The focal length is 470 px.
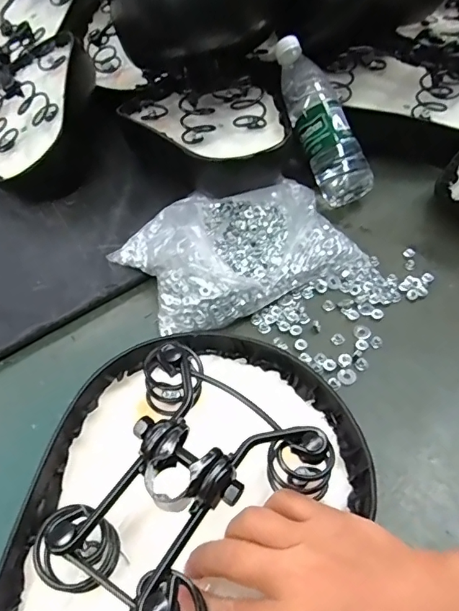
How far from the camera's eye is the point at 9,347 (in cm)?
48.2

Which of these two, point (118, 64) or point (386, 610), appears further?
point (118, 64)

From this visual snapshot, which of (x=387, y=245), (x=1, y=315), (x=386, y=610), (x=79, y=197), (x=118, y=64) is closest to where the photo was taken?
(x=386, y=610)

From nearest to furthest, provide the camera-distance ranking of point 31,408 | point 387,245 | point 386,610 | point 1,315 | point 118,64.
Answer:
point 386,610 < point 31,408 < point 1,315 < point 387,245 < point 118,64

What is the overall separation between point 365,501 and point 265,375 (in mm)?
124

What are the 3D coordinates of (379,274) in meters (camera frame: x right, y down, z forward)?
(0.168, -0.035, 0.527)

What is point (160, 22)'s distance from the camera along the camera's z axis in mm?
500

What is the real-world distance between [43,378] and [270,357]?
236mm

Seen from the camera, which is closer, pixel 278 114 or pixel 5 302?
pixel 5 302

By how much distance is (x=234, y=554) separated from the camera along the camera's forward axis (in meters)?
0.270

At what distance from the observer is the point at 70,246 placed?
0.571m

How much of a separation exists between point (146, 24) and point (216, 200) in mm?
202

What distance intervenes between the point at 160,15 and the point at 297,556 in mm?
512

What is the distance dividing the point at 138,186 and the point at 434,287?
0.394 metres

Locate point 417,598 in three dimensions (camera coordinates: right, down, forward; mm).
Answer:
(98, 153, 245)

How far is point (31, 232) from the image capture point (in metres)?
0.594

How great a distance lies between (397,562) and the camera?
26.0 cm

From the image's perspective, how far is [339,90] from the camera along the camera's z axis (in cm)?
66.6

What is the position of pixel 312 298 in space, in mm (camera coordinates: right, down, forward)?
(91, -8, 515)

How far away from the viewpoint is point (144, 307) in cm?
52.6

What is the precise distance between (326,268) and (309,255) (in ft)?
0.078

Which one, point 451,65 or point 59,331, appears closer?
point 59,331

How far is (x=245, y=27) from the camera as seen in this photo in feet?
1.759
